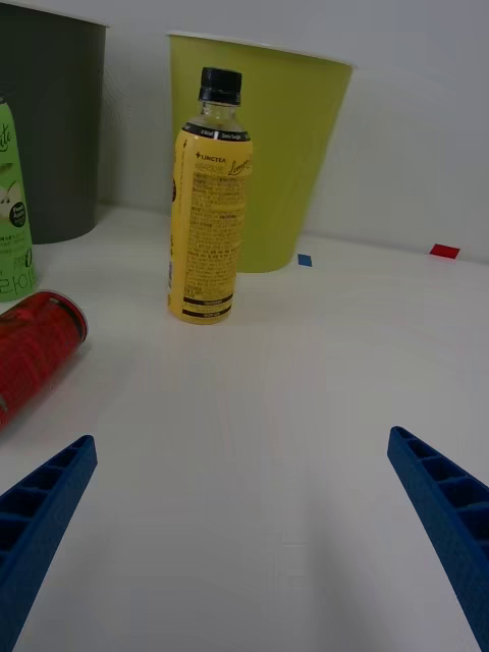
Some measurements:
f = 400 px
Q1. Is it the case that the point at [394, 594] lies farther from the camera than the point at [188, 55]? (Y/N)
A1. N

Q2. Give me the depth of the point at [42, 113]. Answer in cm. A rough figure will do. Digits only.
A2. 39

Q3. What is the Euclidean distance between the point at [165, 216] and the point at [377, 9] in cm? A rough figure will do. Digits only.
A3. 38

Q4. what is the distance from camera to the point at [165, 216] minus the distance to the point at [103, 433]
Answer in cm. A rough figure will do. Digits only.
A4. 35

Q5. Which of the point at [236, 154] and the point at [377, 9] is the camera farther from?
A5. point at [377, 9]

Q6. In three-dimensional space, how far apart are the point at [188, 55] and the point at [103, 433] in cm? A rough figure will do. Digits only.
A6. 35

